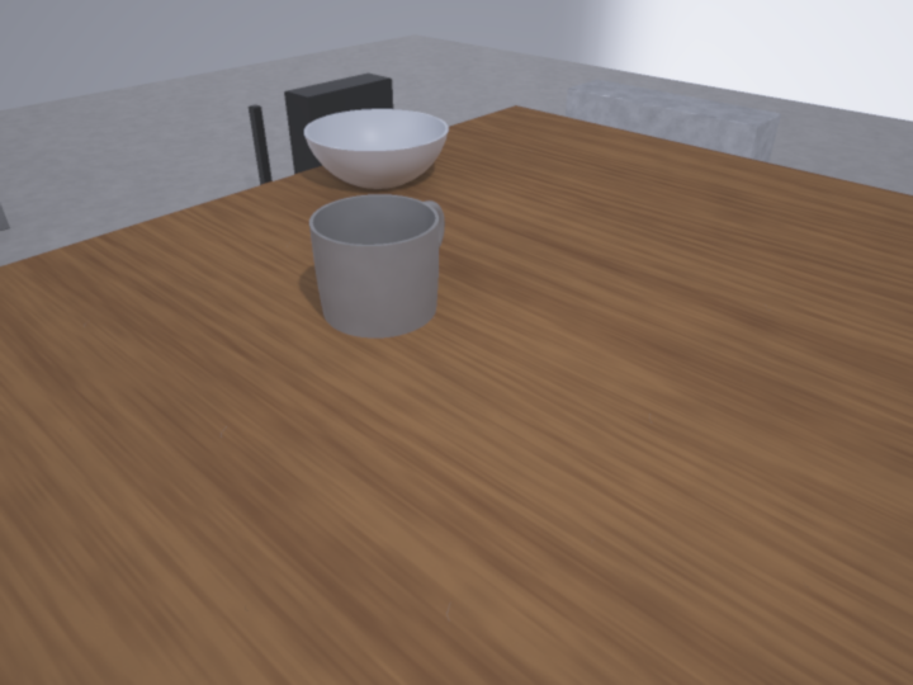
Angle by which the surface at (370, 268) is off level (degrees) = 90
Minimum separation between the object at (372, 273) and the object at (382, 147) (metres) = 0.145
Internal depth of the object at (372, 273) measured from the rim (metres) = 0.063
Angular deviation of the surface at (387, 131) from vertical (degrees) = 29
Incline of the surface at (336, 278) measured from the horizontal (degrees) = 89
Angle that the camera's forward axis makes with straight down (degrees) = 57
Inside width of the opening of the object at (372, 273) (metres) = 0.084
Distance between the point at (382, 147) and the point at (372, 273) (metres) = 0.375
